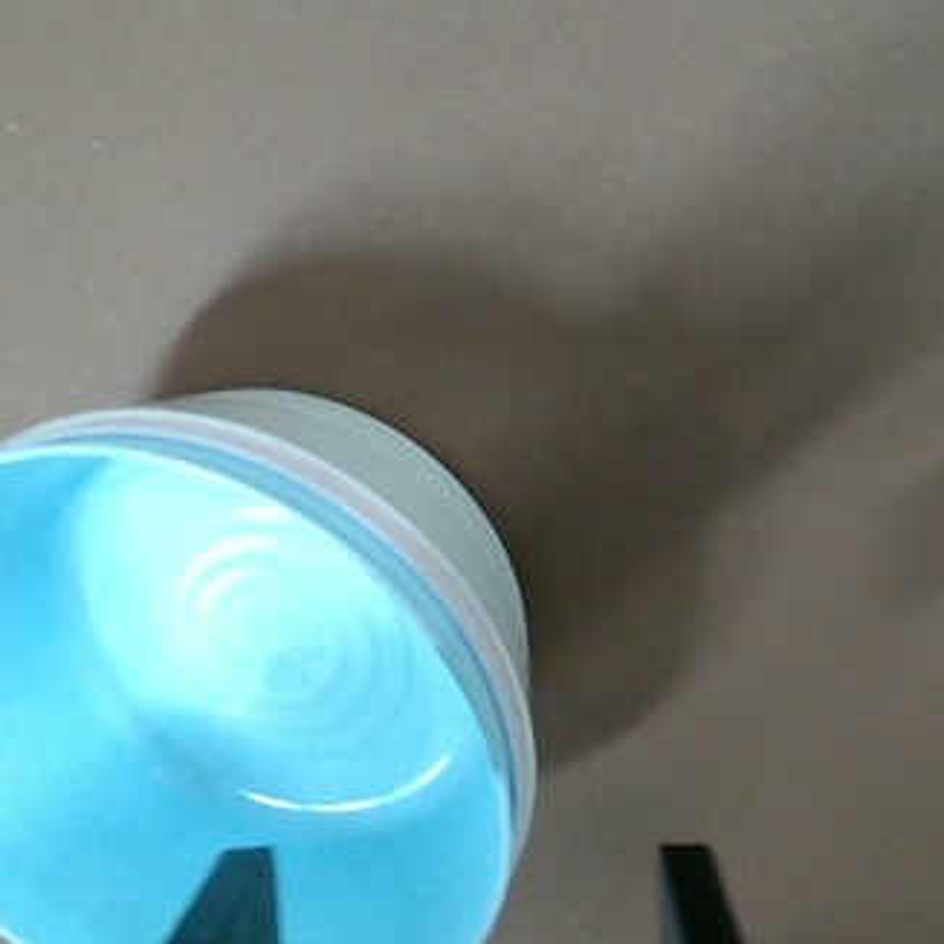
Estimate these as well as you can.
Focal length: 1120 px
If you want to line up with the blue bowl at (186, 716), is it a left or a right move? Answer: left
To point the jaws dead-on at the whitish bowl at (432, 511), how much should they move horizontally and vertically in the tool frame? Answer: left by 0.007 m / up by 0.053 m
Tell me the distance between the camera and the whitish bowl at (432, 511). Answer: 0.184 m
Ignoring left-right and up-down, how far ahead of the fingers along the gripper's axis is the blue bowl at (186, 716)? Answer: 0.062 m
